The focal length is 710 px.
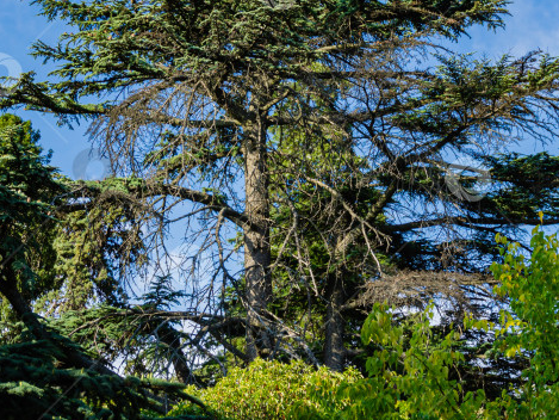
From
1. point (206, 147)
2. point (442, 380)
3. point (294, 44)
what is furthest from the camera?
point (206, 147)

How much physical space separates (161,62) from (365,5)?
4516 mm

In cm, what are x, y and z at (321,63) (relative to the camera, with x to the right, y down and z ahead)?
(89, -315, 1520)

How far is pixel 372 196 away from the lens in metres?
17.6

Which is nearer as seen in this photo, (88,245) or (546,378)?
(546,378)

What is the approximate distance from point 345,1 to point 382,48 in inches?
53.9

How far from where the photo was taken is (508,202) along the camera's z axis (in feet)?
54.6

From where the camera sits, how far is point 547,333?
586 centimetres

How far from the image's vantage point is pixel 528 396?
231 inches

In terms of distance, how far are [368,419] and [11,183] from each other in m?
9.07

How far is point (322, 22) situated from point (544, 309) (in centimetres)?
1005

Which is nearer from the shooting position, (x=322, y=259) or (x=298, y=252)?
(x=298, y=252)

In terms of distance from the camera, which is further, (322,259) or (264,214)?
(322,259)

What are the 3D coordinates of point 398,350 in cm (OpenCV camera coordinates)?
(94, 111, 568)

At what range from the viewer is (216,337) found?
13792mm

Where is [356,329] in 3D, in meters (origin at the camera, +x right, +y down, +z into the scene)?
(2.06, 3.19, 19.06)

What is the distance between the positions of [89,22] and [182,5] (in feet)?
10.2

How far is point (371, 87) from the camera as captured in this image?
1423 cm

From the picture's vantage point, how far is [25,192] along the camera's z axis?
1275 centimetres

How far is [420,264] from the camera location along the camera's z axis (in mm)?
18595

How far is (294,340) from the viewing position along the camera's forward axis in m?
13.3

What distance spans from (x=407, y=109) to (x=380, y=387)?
10.5m

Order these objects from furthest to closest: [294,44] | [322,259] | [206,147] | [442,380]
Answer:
[322,259] → [206,147] → [294,44] → [442,380]
